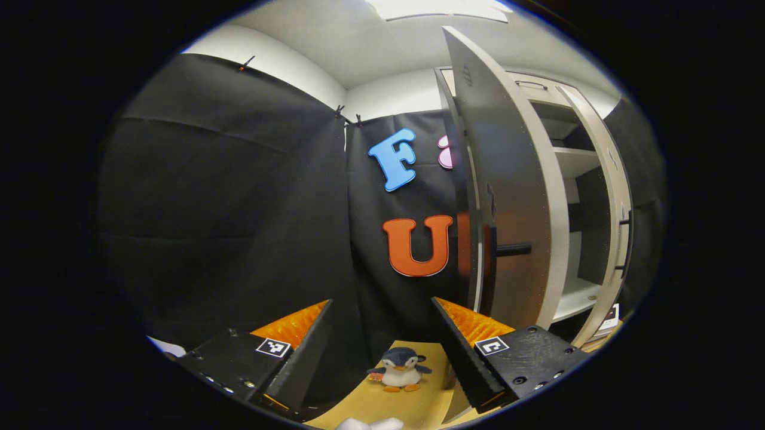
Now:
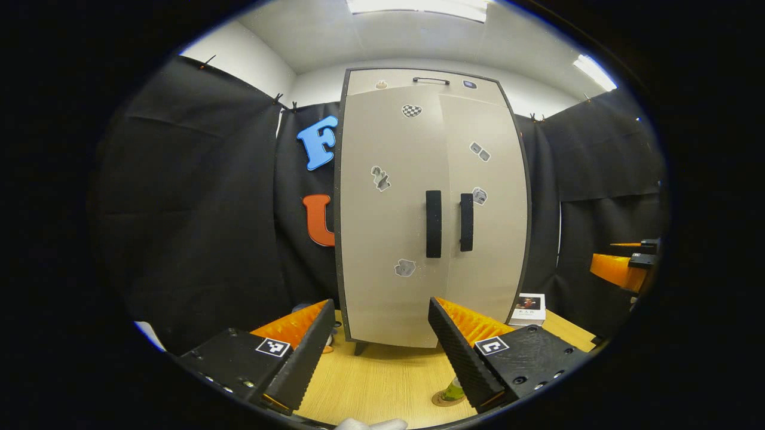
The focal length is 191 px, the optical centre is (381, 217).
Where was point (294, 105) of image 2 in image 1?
[358, 118]
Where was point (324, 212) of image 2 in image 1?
[408, 239]
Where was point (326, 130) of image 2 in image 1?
[402, 145]
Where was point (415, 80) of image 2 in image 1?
[516, 83]
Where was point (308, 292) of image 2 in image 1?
[387, 328]
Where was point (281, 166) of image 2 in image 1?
[355, 186]
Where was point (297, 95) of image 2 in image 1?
[356, 109]
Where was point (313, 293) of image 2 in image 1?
[393, 329]
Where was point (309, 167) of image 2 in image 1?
[388, 188]
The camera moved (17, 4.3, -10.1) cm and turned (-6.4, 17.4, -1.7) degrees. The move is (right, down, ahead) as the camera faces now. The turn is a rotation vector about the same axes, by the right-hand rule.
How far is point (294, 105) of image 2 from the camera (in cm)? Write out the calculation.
In image 1: (358, 118)
Lens distortion: too large to triangulate
Depth by eye: about 97.7 cm
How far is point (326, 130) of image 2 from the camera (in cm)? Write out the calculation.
In image 1: (402, 145)
Lens distortion: too large to triangulate
Depth by eye: about 98.3 cm
